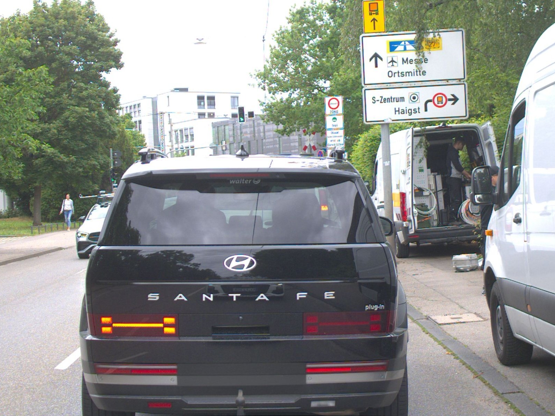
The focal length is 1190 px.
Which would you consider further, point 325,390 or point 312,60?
point 312,60

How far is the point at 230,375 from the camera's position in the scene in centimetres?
611

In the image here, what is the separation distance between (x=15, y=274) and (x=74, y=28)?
3499 cm

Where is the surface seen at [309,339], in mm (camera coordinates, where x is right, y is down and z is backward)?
(162, 668, -6087)

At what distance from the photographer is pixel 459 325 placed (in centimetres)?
1291

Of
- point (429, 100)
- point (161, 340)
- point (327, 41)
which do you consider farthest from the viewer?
point (327, 41)

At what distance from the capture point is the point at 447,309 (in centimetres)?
1450

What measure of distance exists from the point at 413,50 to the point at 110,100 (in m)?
37.7

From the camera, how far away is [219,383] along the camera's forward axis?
6065 mm

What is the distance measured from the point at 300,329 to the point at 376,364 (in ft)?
1.43

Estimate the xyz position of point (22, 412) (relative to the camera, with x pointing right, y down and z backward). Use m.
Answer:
(-1.75, 1.40, -8.16)

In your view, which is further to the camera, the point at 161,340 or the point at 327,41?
the point at 327,41

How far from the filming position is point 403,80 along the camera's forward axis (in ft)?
75.1

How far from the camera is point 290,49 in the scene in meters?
64.6

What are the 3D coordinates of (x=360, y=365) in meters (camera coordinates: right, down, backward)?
(0.43, 0.81, -6.14)

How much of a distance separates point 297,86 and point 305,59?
4.79 ft

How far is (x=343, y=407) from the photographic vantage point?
6.09 meters

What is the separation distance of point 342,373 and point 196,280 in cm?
89

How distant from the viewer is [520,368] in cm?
952

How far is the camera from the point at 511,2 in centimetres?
1952

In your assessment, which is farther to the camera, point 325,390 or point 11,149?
point 11,149

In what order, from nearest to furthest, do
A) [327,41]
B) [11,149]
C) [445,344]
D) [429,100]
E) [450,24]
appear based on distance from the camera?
[445,344]
[429,100]
[450,24]
[11,149]
[327,41]

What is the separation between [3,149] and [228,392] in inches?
1210
